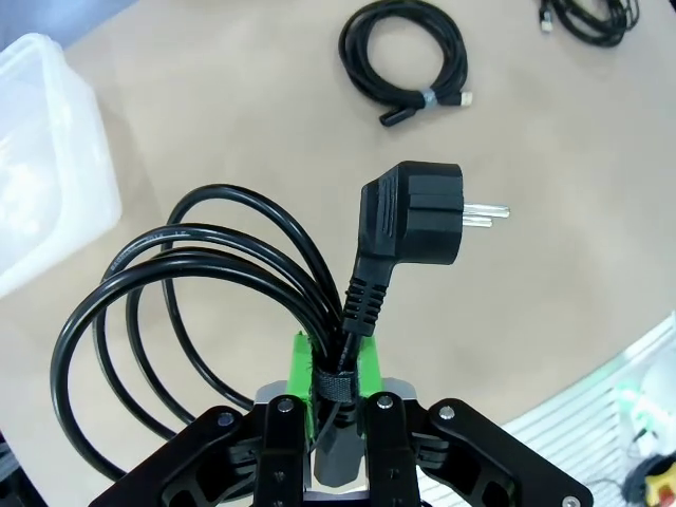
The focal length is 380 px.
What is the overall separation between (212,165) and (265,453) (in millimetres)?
308

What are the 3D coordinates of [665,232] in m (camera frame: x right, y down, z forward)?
(0.411, -0.037, 0.348)

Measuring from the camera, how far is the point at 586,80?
13.19 inches

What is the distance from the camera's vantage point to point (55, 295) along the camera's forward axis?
351mm

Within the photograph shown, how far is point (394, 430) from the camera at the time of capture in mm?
94

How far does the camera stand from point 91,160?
28.5 cm

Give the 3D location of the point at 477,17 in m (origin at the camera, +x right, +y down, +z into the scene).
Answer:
(0.152, -0.262, 0.331)

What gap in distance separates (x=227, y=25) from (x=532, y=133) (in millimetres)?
332

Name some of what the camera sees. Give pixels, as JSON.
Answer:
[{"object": "coiled power cable", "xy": [414, 217]}]

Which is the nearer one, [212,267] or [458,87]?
[212,267]

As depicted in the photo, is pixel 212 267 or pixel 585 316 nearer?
pixel 212 267

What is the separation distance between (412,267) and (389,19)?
0.826 feet

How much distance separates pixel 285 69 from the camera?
1.101 ft

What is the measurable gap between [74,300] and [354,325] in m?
0.37

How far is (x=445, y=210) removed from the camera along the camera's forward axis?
0.12m

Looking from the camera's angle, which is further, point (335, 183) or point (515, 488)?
point (335, 183)

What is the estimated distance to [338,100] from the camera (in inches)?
13.31

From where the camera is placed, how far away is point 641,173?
343 millimetres
